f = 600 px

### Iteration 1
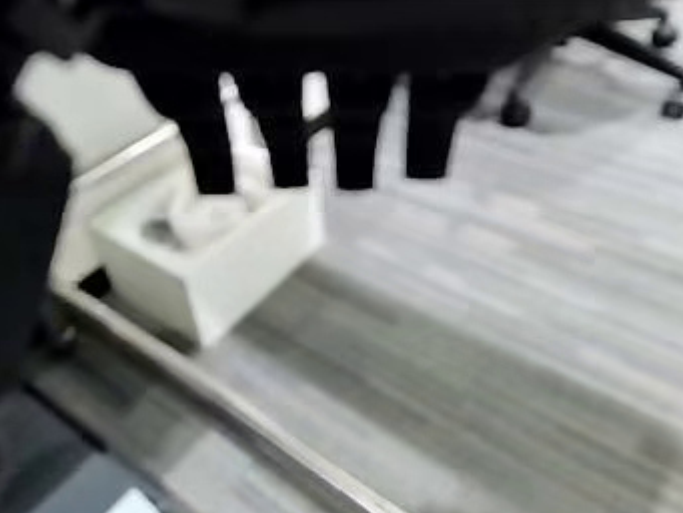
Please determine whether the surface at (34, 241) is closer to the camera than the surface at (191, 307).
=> Yes.
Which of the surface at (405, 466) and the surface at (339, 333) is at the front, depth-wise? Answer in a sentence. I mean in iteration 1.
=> The surface at (405, 466) is in front.

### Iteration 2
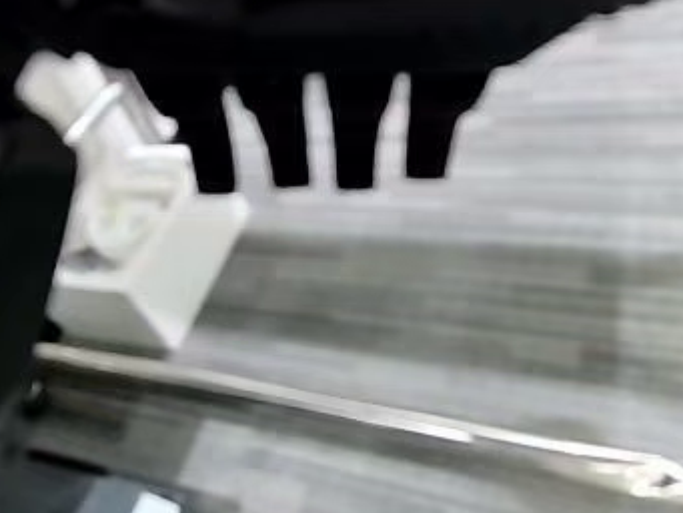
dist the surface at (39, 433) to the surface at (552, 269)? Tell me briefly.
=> Straight line: 63.5 centimeters.
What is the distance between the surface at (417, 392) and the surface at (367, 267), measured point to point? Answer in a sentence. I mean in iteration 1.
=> I get 21.3 centimeters.
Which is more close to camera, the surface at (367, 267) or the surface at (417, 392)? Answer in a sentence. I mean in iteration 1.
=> The closer one is the surface at (417, 392).
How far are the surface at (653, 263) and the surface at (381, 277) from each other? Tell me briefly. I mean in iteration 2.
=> Approximately 30.3 centimeters.
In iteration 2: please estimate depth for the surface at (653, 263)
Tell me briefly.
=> 65.0 centimeters, roughly.
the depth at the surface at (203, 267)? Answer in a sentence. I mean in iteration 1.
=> That's 73.5 centimeters.
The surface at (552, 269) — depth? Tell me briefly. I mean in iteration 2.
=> 68.6 centimeters.
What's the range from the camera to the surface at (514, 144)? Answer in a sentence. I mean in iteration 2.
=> It's about 81.9 centimeters away.
